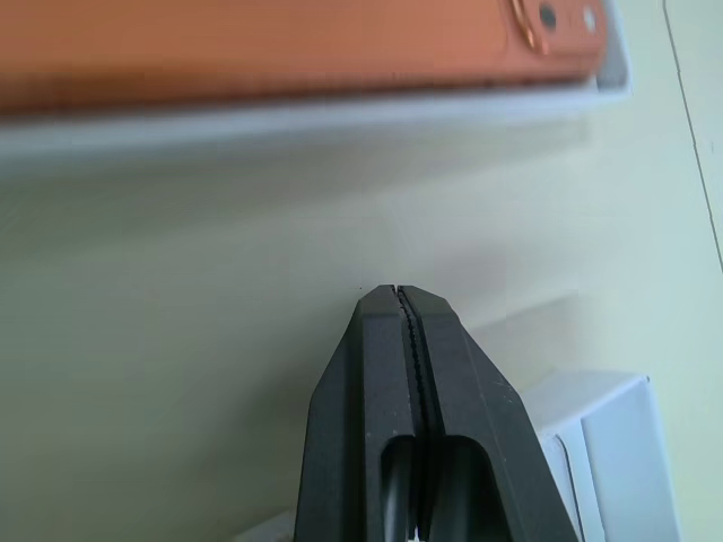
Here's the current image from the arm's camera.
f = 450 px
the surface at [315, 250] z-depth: 3.8 inches.
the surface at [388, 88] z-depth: 3.5 inches.
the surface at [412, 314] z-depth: 3.1 inches.
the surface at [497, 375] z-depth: 2.6 inches.
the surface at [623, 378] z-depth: 4.5 inches.
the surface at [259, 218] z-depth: 3.6 inches.
